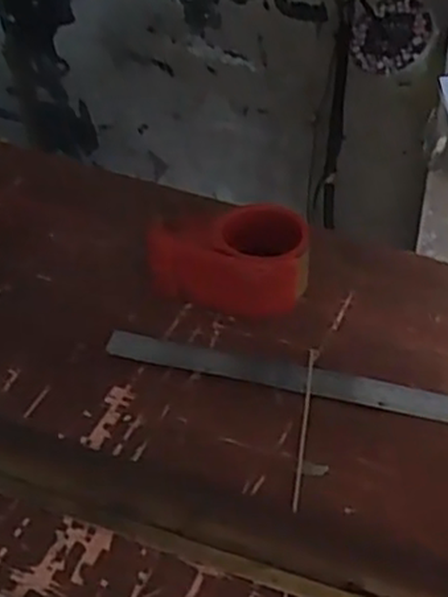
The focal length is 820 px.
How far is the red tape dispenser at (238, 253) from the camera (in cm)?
70.8
